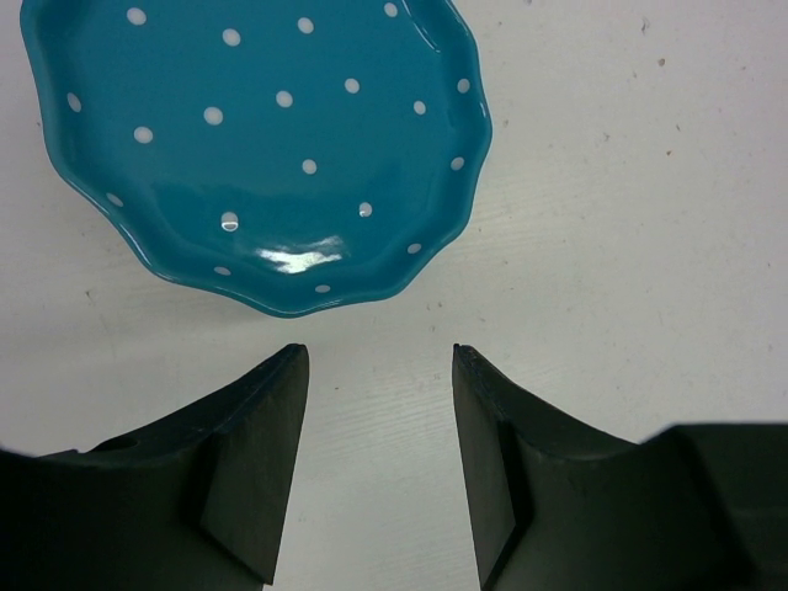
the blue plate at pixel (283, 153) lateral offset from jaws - 4 centimeters left
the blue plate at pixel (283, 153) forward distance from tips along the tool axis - 11 centimeters
